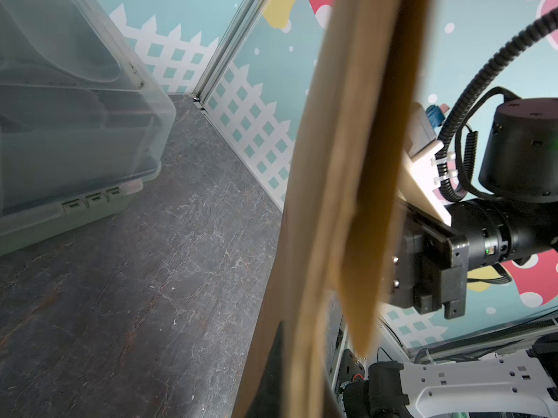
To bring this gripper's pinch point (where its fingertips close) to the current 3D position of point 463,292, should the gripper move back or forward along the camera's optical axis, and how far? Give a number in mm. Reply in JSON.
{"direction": "forward", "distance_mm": 73}

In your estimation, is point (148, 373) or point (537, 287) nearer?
point (148, 373)

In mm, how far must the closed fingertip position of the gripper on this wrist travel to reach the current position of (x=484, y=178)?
209

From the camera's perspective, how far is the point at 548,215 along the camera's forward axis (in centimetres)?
17.2

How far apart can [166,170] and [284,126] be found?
0.332m

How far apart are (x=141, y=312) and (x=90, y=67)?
0.938ft

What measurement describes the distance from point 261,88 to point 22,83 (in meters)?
0.547

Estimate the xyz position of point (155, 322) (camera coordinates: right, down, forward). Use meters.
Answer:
(-0.174, 0.150, 0.349)

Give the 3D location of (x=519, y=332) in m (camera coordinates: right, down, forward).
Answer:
(0.610, 0.294, 0.561)

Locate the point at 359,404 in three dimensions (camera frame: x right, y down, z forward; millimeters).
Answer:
(150, 339, 434)

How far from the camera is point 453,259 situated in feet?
0.521

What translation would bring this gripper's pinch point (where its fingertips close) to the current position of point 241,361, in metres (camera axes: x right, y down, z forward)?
(-0.067, 0.188, 0.302)

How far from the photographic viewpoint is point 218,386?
0.359m

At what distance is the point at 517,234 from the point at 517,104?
0.097 metres

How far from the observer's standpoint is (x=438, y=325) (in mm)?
674

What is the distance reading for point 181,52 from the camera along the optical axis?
0.563 m

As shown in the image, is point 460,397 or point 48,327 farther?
point 460,397

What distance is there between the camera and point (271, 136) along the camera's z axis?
69.2 cm

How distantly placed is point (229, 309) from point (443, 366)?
37.7cm

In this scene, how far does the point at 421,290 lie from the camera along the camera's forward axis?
18.1 centimetres

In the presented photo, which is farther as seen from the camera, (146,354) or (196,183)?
(196,183)

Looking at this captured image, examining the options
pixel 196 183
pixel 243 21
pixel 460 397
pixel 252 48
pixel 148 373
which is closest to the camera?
pixel 148 373

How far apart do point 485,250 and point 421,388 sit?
12.95 inches

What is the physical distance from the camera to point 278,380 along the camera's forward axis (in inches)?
2.54

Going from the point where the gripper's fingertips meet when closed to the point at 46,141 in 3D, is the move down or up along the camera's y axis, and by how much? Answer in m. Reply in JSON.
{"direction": "up", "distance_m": 0.098}

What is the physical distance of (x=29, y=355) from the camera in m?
0.264

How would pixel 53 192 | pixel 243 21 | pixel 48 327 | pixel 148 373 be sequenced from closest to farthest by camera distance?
pixel 53 192 → pixel 48 327 → pixel 148 373 → pixel 243 21
